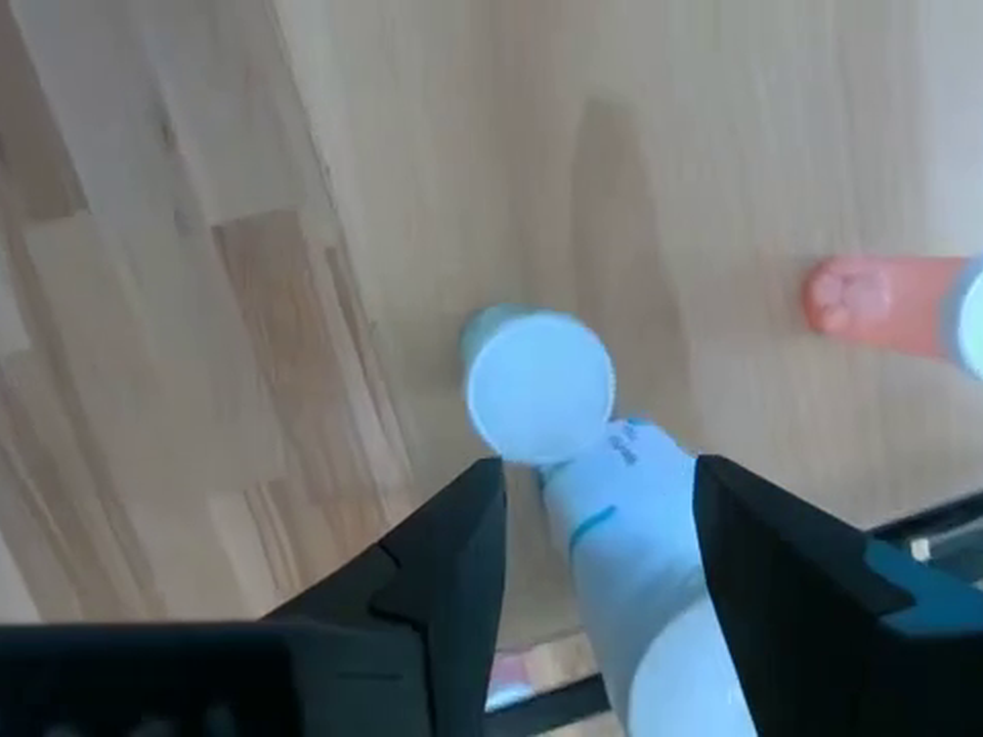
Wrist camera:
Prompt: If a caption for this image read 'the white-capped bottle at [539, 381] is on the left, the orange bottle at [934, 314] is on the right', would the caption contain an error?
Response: No

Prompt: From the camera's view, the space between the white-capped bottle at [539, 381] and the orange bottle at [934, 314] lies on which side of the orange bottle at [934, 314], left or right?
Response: Left

